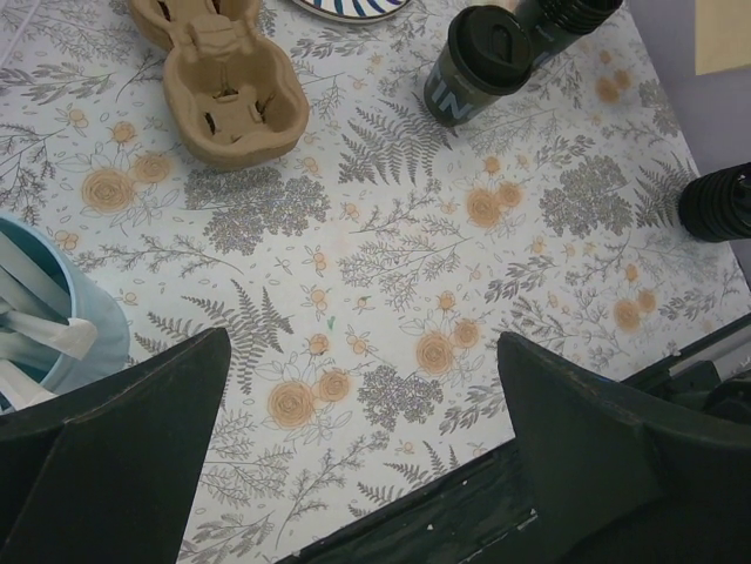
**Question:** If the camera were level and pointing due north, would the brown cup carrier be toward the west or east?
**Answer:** west

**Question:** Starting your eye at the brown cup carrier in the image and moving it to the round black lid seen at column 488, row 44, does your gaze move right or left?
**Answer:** right

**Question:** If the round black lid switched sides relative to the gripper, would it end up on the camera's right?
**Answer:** no

